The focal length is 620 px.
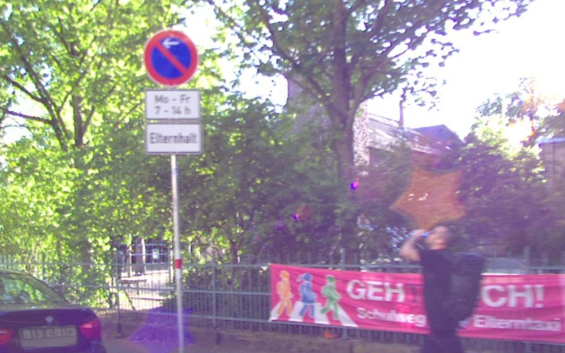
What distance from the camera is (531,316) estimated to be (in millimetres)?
6310

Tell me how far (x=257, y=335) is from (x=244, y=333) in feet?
0.67

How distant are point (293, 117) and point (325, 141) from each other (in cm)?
64

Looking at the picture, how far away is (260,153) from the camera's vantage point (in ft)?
27.7

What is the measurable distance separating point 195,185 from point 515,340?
4.90 metres

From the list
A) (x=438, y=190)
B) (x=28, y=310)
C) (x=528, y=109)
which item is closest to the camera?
(x=28, y=310)

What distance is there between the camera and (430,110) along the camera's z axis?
11.5 m

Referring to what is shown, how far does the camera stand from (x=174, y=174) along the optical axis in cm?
851

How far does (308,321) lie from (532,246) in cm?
271

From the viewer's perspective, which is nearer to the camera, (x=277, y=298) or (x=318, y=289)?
(x=318, y=289)

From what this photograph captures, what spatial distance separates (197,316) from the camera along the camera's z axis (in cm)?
889

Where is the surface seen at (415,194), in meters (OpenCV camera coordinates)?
(1.46, 0.20, 7.07)

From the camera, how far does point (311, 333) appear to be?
27.1 feet

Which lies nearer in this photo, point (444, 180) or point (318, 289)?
point (444, 180)

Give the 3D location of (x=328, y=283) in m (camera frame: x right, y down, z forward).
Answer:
(0.56, 1.29, 7.66)

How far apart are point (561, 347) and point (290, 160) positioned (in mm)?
3997

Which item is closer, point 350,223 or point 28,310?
point 28,310

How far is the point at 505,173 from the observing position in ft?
23.5

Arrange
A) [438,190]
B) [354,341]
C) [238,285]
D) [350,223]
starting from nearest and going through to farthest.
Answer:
[438,190] < [354,341] < [350,223] < [238,285]

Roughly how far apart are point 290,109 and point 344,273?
231cm

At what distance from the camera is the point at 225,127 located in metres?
7.09

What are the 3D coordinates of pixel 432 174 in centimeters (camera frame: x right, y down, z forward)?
(162, -2, 706)

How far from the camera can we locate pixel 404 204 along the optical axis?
7618mm
